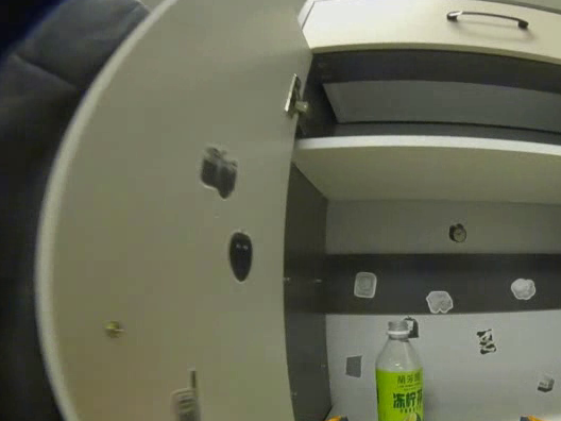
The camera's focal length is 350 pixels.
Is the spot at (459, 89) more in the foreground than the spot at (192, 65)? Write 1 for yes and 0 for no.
0
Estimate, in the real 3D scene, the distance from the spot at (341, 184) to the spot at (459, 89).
254 millimeters or so.
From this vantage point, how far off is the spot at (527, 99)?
It's 422 millimeters away.
